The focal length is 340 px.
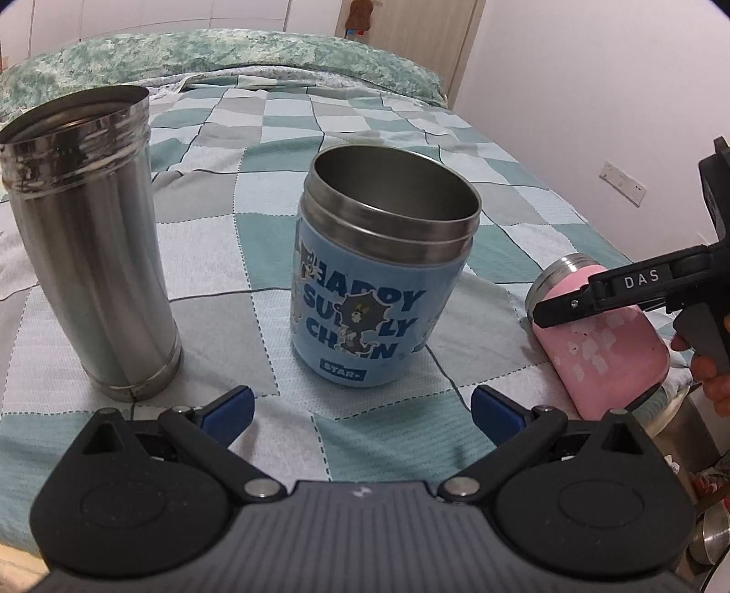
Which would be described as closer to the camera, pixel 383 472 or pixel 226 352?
pixel 383 472

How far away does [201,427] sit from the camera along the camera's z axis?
3.77 inches

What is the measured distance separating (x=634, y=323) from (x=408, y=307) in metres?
0.153

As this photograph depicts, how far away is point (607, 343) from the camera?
17.3cm

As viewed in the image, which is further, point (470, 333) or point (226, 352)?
point (470, 333)

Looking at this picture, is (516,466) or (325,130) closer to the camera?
(516,466)

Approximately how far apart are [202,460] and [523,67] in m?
2.135

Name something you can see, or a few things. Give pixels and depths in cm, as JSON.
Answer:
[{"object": "pink cup", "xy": [606, 350], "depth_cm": 17.3}, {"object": "tall steel tumbler", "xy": [87, 237], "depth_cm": 8.4}, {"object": "upright blue cartoon cup", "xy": [379, 283], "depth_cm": 12.8}]

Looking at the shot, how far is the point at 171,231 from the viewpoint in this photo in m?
0.250

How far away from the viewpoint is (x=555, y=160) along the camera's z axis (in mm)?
1393

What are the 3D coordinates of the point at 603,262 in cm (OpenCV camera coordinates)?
(30.7, -5.3, 35.7)

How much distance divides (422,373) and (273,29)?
2.031 metres

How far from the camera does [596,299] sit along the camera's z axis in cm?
15.0

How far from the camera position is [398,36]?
1.591 m

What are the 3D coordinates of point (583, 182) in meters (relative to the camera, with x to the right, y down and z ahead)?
(1.009, -0.560, 1.266)

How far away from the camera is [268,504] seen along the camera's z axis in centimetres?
5.3

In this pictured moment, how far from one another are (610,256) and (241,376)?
1.510 feet

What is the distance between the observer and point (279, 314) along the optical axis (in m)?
0.210
